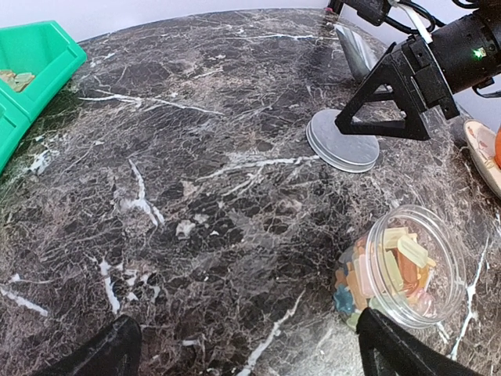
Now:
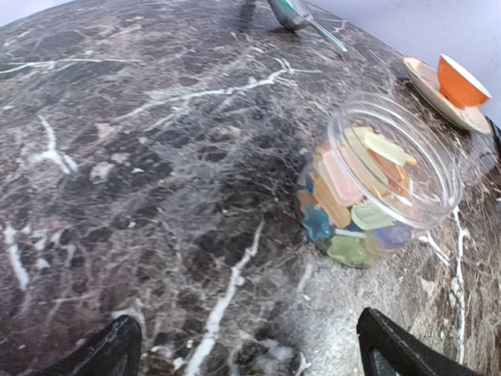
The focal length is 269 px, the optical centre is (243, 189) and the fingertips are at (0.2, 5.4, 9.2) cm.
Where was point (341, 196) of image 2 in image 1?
[363, 291]
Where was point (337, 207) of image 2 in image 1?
[359, 297]
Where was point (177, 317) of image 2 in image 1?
[228, 351]
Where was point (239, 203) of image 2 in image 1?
[289, 272]
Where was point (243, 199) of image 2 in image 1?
[293, 270]
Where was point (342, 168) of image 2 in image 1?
[368, 272]
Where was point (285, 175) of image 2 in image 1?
[330, 252]
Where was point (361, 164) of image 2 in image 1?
[384, 269]
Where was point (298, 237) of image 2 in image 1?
[328, 306]
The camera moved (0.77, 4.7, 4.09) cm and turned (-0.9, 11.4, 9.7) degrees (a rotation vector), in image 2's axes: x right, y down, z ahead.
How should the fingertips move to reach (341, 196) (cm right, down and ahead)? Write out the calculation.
Match in image 1: (363, 291)
Lens distortion: too large to triangulate
Depth ≈ 12.1 cm
Right of the camera ≈ 4.6 cm
Down from the camera ≈ 0.3 cm
Offset = (right, down, depth) − fingertips = (4.6, 0.3, 12.1) − (0.2, 5.4, 9.2) = (4.4, -5.1, 2.9) cm
Would the fingertips close on that exact spot? no
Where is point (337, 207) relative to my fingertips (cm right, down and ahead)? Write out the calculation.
Match in image 1: (359, 297)
Lens distortion: too large to triangulate
Depth ≈ 12.5 cm
Right of the camera ≈ 4.6 cm
Down from the camera ≈ 0.9 cm
Offset = (right, down, depth) − fingertips = (4.6, 0.9, 12.5) − (0.2, 5.4, 9.2) = (4.4, -4.5, 3.3) cm
Would the fingertips close on that exact spot? no
